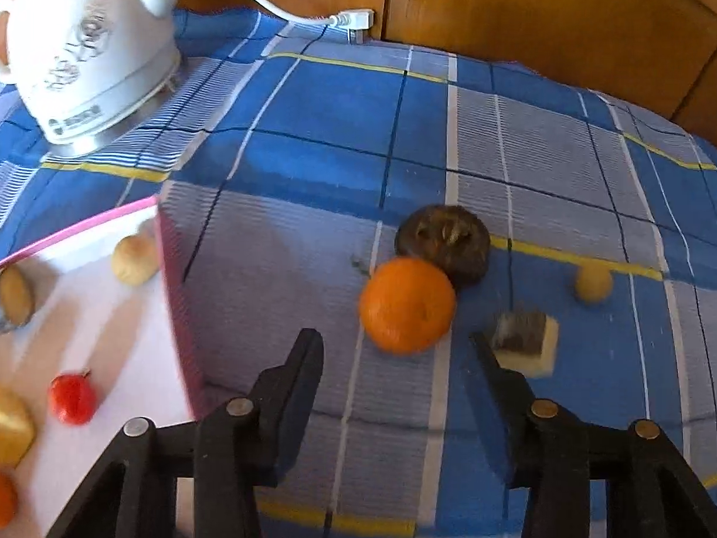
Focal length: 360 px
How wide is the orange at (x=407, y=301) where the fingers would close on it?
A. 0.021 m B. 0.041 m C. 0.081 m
B. 0.041 m
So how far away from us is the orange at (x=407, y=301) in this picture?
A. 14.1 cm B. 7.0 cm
A. 14.1 cm
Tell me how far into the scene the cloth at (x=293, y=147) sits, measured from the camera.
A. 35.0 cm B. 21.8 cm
B. 21.8 cm
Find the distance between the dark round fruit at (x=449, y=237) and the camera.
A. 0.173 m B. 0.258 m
A. 0.173 m
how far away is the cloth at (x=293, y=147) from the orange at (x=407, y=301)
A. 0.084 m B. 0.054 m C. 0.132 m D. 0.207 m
C. 0.132 m
